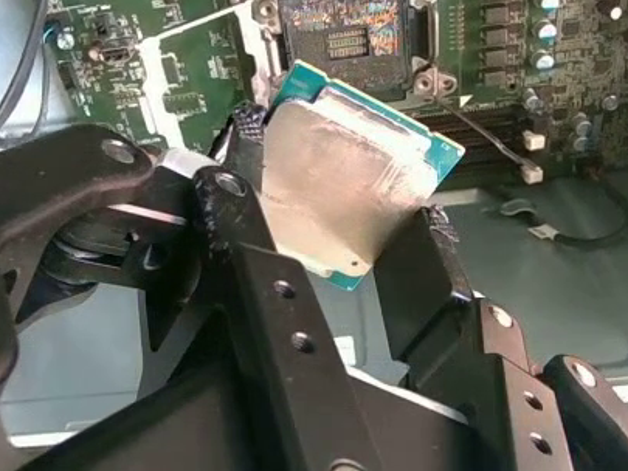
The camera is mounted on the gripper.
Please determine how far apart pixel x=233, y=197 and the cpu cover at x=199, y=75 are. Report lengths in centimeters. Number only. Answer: 21
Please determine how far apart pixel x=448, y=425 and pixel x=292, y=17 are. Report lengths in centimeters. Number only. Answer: 23
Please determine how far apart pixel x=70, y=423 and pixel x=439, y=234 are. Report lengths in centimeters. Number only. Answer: 18
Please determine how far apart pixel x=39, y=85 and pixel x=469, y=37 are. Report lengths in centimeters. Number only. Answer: 22
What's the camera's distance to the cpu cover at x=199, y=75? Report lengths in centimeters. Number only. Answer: 30
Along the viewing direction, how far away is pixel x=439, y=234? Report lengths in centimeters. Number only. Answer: 14
